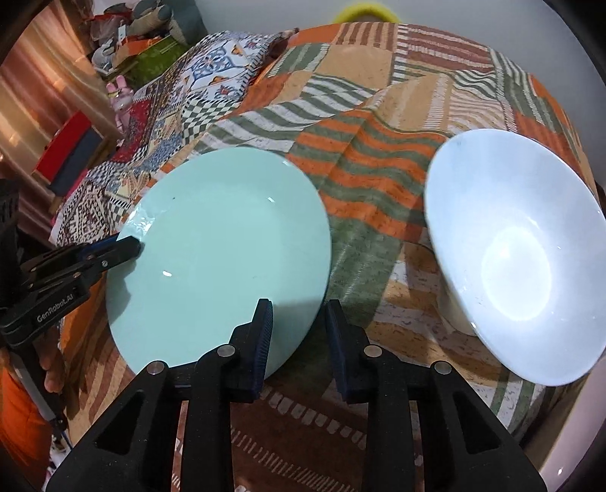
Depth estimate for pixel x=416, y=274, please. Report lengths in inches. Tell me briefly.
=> In this image, the depth of pixel x=416, y=274 is roughly 4.5 inches.
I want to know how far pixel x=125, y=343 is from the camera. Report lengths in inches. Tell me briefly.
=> From the viewpoint of this photo, pixel x=125, y=343 is 5.0 inches away.
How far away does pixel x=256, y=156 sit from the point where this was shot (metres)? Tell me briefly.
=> Pixel x=256, y=156 lies at roughly 0.163 metres from the camera.
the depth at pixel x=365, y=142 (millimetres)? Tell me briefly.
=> Pixel x=365, y=142 has a depth from the camera of 165 millimetres.
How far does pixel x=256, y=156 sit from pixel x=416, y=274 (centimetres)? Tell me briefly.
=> The vector from pixel x=416, y=274 to pixel x=256, y=156 has a length of 13.5 centimetres.
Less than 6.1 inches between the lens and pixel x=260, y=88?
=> Nope
